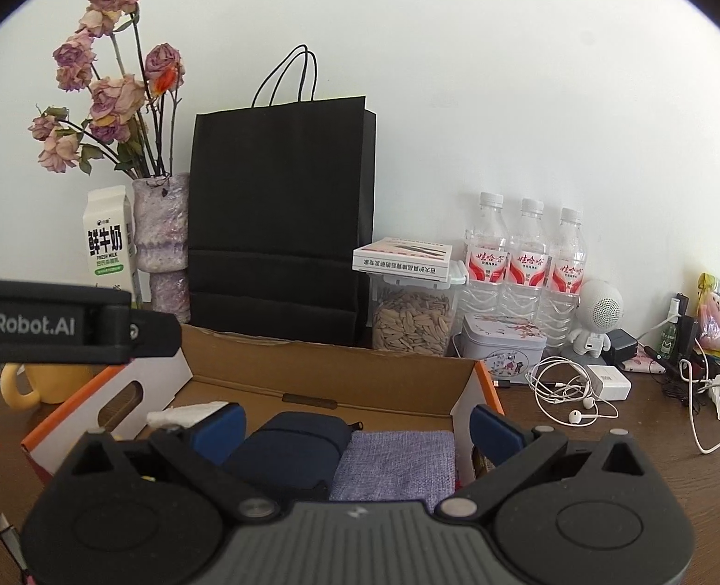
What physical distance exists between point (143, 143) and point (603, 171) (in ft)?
2.294

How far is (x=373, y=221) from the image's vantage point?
512 millimetres

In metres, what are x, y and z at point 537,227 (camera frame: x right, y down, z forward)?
(0.250, -0.097, 0.438)

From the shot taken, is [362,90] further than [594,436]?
Yes

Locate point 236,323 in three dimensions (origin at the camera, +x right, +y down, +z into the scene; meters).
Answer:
(-0.179, 0.043, 0.475)

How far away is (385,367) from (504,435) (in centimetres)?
23.0

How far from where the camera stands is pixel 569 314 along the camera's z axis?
0.451 m

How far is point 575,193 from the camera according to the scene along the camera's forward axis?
1.447ft

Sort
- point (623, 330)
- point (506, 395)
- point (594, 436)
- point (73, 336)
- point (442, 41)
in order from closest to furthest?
point (73, 336), point (594, 436), point (506, 395), point (442, 41), point (623, 330)

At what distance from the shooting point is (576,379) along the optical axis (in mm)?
390

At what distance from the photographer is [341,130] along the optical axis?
372 millimetres

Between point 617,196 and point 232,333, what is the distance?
58.6 centimetres

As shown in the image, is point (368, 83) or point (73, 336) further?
point (368, 83)

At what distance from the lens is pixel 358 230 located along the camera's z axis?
1.321ft

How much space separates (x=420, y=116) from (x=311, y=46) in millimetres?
212

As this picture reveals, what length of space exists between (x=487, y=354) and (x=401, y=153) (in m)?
0.306

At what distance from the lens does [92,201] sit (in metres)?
0.408

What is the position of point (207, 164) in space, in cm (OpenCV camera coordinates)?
(-20.8, -18.2, 42.3)

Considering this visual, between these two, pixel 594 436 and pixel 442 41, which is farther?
pixel 442 41

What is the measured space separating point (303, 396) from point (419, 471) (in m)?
0.170

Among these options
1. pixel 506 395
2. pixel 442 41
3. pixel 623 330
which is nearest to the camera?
pixel 506 395

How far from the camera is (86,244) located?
0.404 meters

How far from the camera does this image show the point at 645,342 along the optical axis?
18.08 inches
